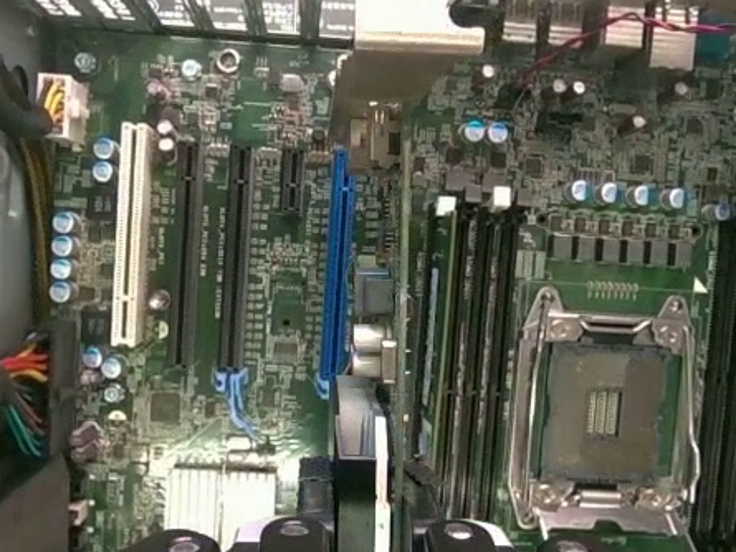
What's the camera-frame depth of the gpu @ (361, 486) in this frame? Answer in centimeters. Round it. 13 centimeters.
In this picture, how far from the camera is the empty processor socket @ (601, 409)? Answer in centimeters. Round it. 28 centimeters.
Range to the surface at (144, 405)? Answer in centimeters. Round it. 26 centimeters.
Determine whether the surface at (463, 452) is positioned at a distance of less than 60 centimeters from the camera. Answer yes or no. Yes.
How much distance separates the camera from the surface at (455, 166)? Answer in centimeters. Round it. 27 centimeters.
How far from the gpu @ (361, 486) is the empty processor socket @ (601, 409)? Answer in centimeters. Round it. 18 centimeters.
